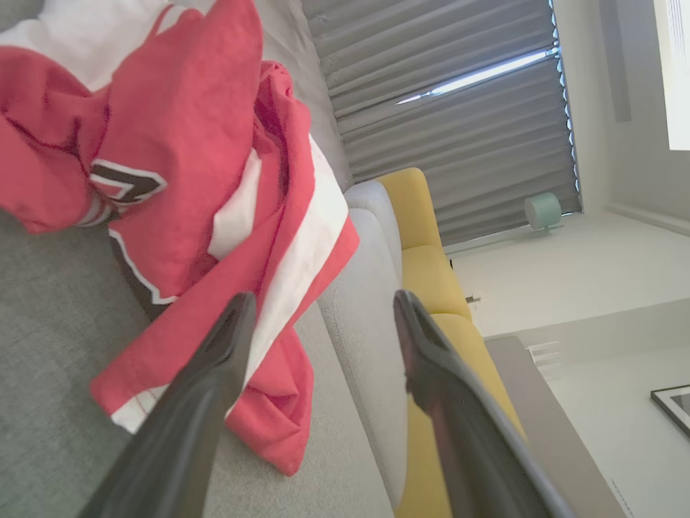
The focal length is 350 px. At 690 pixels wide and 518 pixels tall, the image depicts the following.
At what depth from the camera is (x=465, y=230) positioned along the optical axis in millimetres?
3652

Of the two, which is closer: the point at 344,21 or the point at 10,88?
the point at 10,88

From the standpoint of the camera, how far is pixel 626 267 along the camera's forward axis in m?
2.24

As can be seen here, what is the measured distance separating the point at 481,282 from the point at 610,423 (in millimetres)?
1248

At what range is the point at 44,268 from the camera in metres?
0.13

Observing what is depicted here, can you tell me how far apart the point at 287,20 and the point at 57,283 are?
113.65 inches

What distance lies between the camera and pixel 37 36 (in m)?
0.12

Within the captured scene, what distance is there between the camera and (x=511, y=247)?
315.9cm

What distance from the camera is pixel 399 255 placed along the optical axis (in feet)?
7.36

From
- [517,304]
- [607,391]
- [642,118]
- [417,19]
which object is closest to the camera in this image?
[607,391]

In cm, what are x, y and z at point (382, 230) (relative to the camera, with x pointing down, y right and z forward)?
(-12.2, 15.9, 154.9)

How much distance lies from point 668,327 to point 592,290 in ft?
1.27

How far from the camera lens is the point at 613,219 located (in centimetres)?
307.9

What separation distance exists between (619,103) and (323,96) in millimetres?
2462

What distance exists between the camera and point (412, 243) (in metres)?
2.84

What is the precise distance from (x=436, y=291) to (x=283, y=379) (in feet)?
5.90

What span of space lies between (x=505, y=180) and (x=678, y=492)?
2.79 metres

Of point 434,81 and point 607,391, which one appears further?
point 434,81

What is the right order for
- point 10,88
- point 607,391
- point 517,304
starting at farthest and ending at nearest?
point 517,304, point 607,391, point 10,88

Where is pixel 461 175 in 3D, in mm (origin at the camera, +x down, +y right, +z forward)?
(-800, 1118, 3508)

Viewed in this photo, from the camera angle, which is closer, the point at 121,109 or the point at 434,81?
the point at 121,109

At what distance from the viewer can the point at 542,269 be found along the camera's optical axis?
256.1 cm

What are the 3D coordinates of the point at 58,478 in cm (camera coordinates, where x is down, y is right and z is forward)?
(7.8, -10.2, 11.1)
